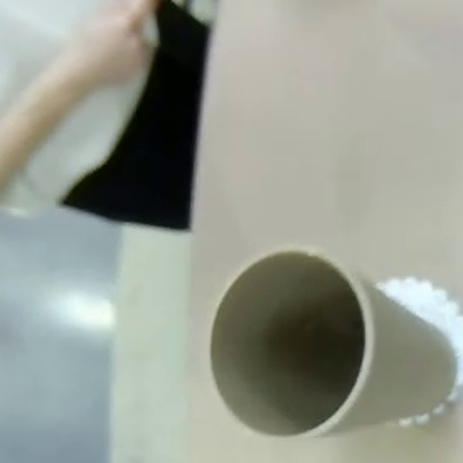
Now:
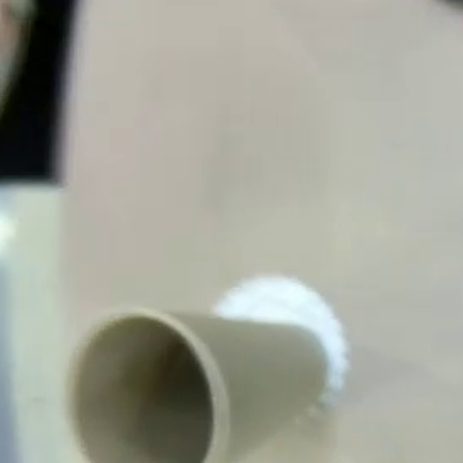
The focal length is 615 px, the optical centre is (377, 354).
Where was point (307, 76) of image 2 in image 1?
[432, 94]
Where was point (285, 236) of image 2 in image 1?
[412, 237]
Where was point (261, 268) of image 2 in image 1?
[388, 268]
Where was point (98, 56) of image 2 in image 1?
[231, 82]
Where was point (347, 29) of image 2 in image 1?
out of view
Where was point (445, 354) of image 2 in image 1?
out of view
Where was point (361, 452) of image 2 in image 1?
out of view
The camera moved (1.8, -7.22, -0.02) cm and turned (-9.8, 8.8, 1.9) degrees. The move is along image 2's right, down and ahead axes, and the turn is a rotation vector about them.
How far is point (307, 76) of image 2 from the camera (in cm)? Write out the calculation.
Same point in image 1: (432, 94)
Lens distortion: too large to triangulate
Estimated depth ≈ 38.7 cm
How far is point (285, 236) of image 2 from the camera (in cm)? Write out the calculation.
Same point in image 1: (412, 237)
Lens distortion: small
Without the rotation = (412, 237) rotated by (9.8, -8.8, -1.9) degrees = (311, 123)
Shift in y = 123 − 236 = -113 px
Pixels from centre = 123 − 354 = -231 px
Depth = (focal length × move down − pixels from centre × move ahead) ÷ shift = (615 × (-7.22) − (-231) × (-0.02)) ÷ (-113) = (-4440.3 − 4.62) ÷ (-113) = -4444.92 ÷ (-113) = 39.3 cm
